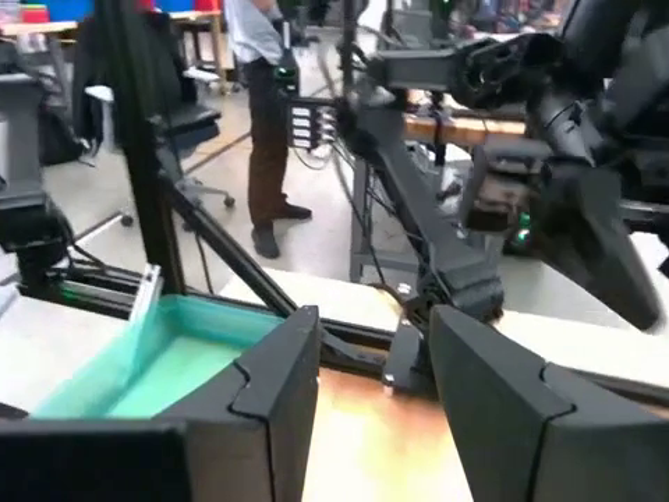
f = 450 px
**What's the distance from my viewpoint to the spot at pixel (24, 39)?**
347.7 centimeters

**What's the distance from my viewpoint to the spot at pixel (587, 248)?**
22.9 centimeters

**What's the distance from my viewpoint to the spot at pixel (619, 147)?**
24.0 centimeters

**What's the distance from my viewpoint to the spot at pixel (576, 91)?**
30.5 centimeters

